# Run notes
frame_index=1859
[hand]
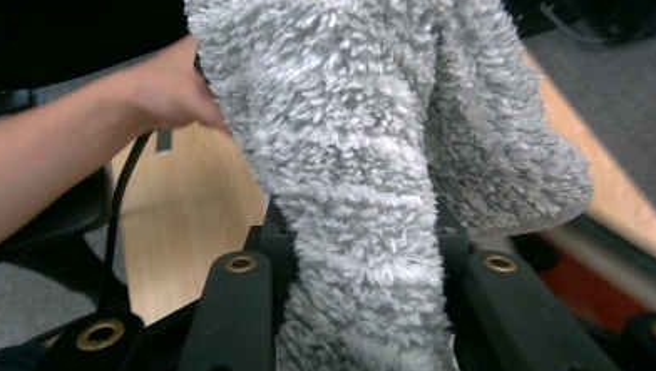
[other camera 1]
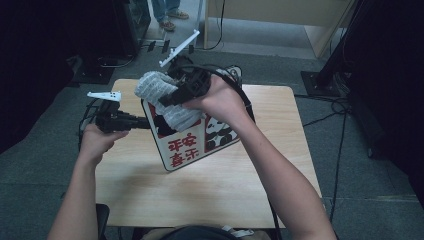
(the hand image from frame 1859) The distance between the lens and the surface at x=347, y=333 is 73 mm.
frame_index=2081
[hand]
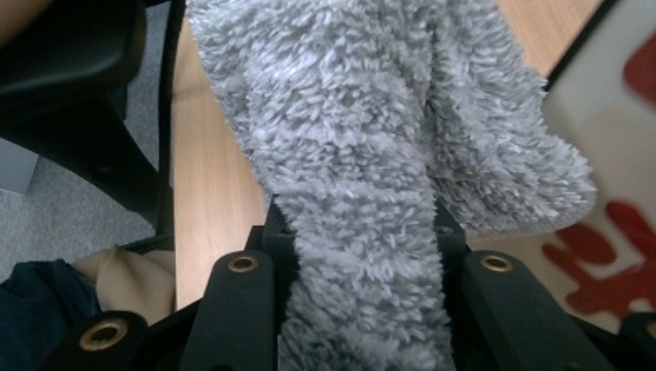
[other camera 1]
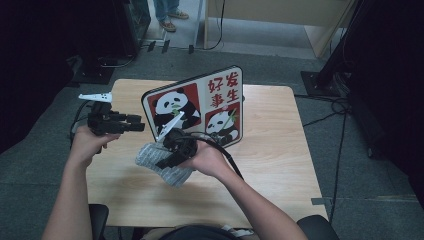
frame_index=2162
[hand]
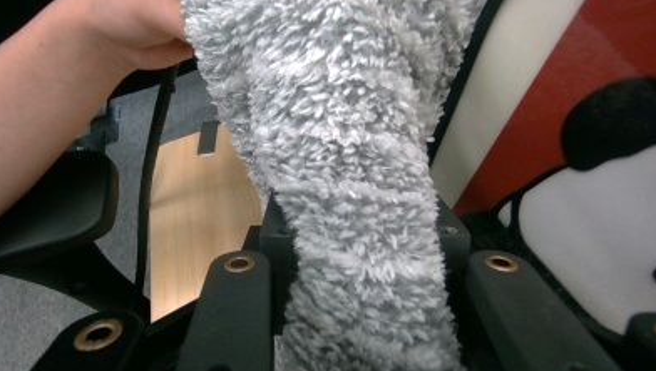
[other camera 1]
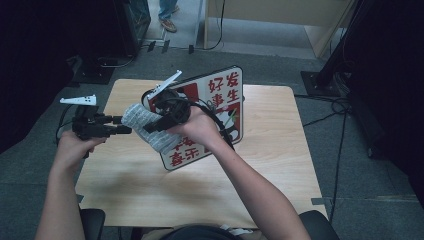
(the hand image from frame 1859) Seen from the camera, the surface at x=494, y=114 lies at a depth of 94 mm.
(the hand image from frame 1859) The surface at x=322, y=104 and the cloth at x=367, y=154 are 14 mm apart.
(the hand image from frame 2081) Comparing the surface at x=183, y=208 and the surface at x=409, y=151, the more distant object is the surface at x=183, y=208.
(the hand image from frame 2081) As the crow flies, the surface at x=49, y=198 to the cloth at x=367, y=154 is 1393 mm.
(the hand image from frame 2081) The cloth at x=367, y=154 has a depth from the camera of 72 mm.
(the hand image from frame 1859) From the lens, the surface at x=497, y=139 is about 96 mm away.
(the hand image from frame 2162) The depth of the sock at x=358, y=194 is 72 mm.
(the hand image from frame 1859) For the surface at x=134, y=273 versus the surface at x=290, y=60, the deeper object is the surface at x=134, y=273.
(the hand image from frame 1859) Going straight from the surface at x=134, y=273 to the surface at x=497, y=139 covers 433 mm.
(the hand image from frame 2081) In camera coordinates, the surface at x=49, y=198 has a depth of 1134 mm.
